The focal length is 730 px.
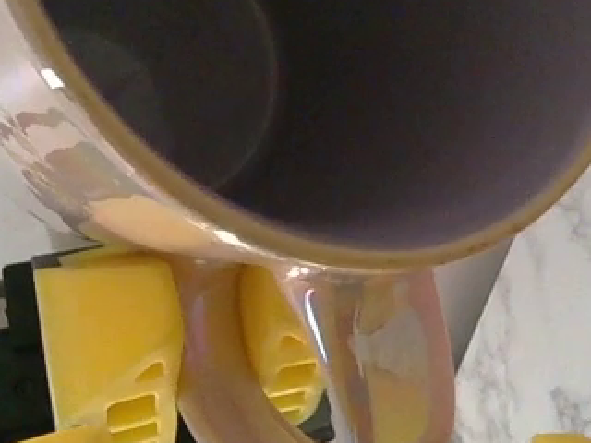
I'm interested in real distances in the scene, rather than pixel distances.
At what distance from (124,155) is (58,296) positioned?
97 mm

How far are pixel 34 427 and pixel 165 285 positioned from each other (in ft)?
0.26

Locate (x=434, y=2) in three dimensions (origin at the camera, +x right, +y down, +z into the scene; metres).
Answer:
(0.025, -0.040, 0.130)

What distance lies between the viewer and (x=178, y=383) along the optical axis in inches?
5.96

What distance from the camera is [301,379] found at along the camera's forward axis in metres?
0.16

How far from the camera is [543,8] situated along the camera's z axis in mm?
110

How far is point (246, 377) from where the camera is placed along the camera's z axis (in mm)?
150

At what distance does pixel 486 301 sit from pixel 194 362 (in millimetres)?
634

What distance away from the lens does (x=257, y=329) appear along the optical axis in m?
0.15

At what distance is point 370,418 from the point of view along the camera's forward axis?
111 millimetres

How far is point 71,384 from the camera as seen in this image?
14.9cm

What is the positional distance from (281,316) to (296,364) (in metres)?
0.02

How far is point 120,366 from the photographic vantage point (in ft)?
0.48

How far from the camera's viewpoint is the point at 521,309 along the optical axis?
635 millimetres

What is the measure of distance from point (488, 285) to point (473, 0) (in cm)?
64.7

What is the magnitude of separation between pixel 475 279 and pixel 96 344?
632 millimetres

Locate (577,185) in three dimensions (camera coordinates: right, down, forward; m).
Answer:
(0.236, -0.030, 0.602)

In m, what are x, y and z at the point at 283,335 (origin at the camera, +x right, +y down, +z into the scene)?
(-0.002, 0.023, 0.147)
